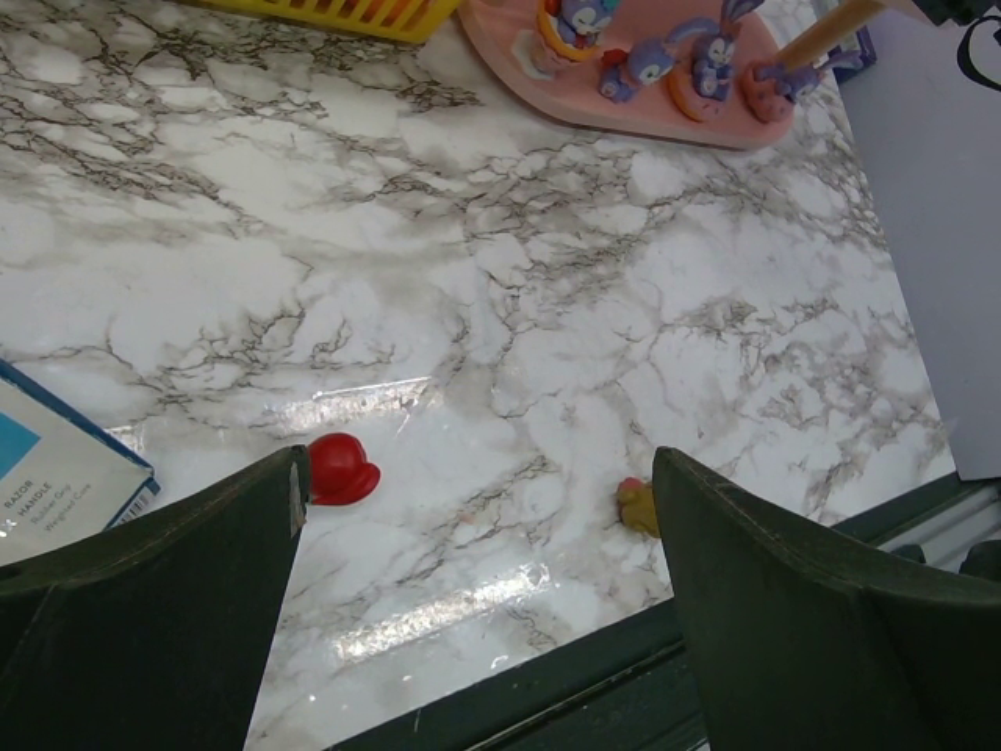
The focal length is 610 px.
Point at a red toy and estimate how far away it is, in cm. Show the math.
Location: (340, 470)
Edge pixels: (343, 432), (346, 504)
Apparent size = √((346 − 343)² + (504 − 432)²) = 72 px
True size ≈ 3.4 cm
Depth = focal length × true size ÷ apparent size = 610 × 3.4 ÷ 72 = 28.8 cm
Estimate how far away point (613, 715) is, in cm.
39.1
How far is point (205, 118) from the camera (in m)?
0.338
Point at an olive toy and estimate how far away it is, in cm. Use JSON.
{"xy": [637, 506], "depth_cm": 40.7}
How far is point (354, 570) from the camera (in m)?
0.326
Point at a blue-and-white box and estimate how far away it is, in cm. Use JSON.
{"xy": [63, 470], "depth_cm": 24.5}
